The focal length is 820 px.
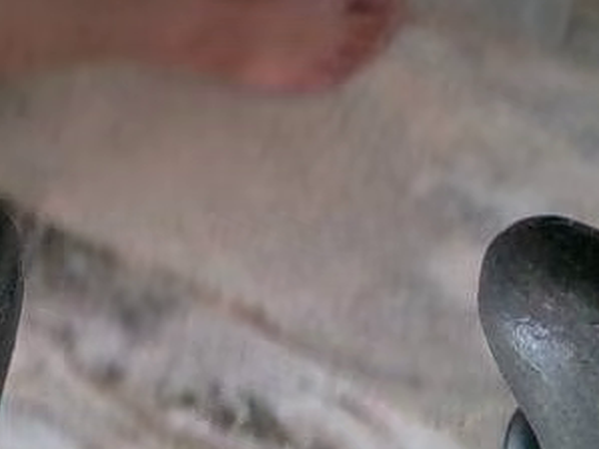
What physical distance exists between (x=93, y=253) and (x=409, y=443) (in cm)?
31.7

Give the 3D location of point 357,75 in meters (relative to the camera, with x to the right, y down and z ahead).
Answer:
(0.049, -0.129, 0.708)

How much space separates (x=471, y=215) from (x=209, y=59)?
250mm

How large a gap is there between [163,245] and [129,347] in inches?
3.73

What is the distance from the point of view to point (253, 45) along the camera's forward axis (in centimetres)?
67.7

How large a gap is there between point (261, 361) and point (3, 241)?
61.1cm

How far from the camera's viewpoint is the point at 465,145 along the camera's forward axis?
685 mm

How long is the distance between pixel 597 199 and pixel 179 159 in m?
0.347

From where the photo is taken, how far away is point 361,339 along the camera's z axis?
679 millimetres

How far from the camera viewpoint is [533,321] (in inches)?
3.69

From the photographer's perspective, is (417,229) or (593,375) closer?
(593,375)

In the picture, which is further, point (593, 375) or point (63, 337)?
point (63, 337)

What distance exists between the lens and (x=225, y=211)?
715 millimetres

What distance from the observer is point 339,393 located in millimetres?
676

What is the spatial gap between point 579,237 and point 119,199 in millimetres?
674

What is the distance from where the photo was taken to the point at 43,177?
75.9 centimetres

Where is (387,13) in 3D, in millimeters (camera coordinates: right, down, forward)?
(74, -180, 697)

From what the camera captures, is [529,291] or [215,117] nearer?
[529,291]

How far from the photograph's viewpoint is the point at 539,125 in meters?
0.677

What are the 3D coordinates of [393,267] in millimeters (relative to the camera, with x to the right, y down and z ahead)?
(75, 35, 681)

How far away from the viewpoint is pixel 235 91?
0.729 meters
